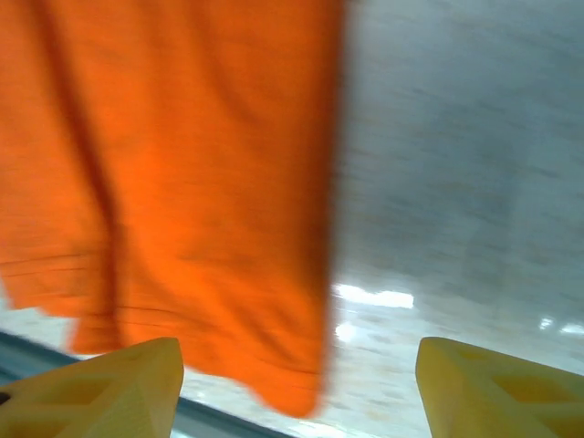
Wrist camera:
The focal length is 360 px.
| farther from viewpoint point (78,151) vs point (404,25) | Point (78,151). |
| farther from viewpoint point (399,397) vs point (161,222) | Point (161,222). |
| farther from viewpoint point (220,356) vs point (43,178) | Point (43,178). |
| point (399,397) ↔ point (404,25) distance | 12.7cm. |
